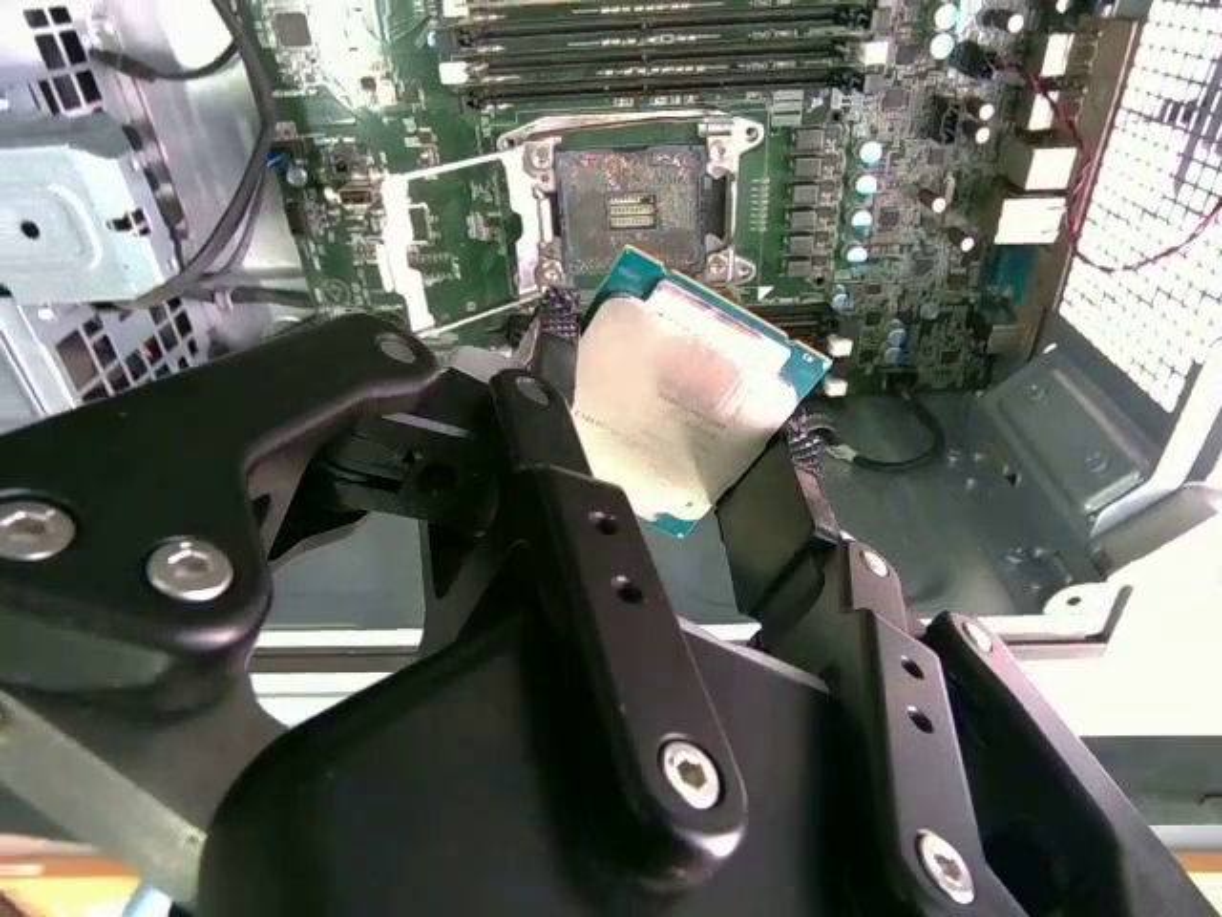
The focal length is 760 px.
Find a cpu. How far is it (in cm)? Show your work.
Pixel: (697, 409)
Opposite edges: (577, 344), (761, 453)
Size in the image = sqrt((761 - 577)**2 + (453 - 344)**2) = 214 px
Real size ~ 4.3 cm
Distance = focal length * real size / size in the image = 760 * 4.3 / 214 = 15.3 cm
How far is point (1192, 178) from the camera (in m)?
0.22
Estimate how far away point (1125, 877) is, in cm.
7.8
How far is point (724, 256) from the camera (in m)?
0.31
